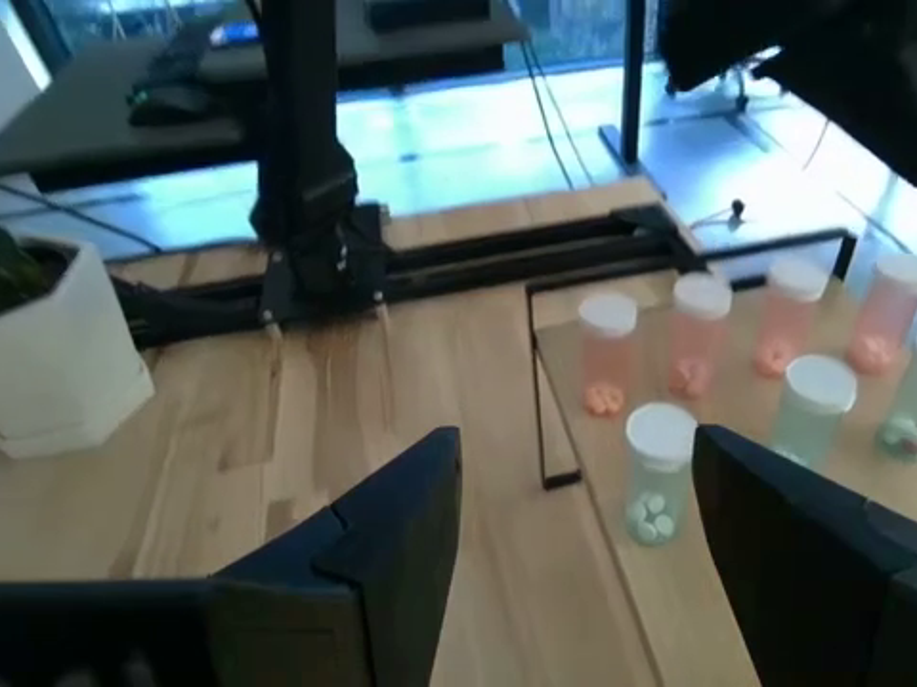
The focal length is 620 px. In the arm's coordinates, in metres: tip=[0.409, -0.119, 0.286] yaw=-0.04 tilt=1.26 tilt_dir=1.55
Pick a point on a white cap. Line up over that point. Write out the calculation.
White cap: at (818, 378)
Going straight down, the gripper lands: below the image
Offset right in the image ≈ 0.101 m
Offset up in the image ≈ 0.107 m
Image right, in the arm's axes = (cos(yaw), sin(yaw)) = (cos(-0.04), sin(-0.04)) = (0.999, -0.040)
Image up, in the arm's axes = (-sin(yaw), cos(yaw)) = (0.040, 0.999)
Move = offset right × image right + offset up × image up = 0.101 × (0.999, -0.040) + 0.107 × (0.040, 0.999) = (0.105, 0.103) m
New position = tip + move = (0.409, -0.119) + (0.105, 0.103) = (0.514, -0.016) m
Distance to move = √(0.105² + 0.103²) = 0.147 m
Already lined up (within 0.02 m)? 0.147 ≥ 0.02, so no
